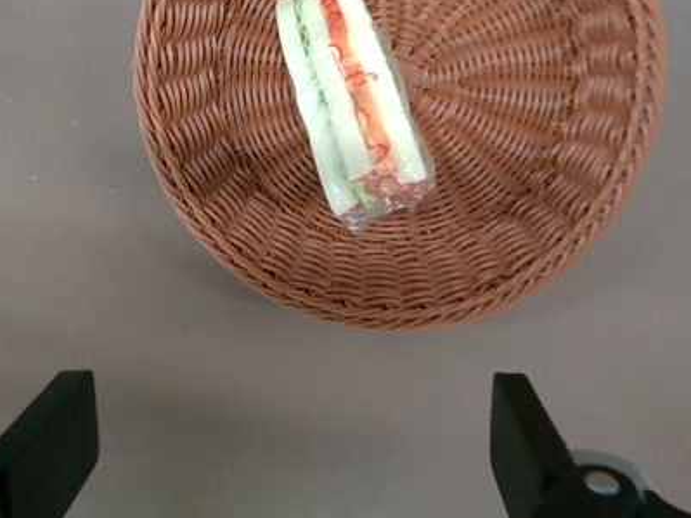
[request] How far forward of the tool tip is the round reddish-brown basket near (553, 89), along the tool axis?
Options: 26 centimeters | 15 centimeters
[reply] 26 centimeters
[request] How much do the fingers need to go left or right to get in line with the round reddish-brown basket?
Options: 14 centimeters to the left | 14 centimeters to the right
[reply] 14 centimeters to the right
[request] how far to the sandwich from the fingertips
Options: 39 centimeters | 19 centimeters
[reply] 19 centimeters
[request] wrist view, fingers at the round reddish-brown basket, up or down?
Options: down | up
[reply] up
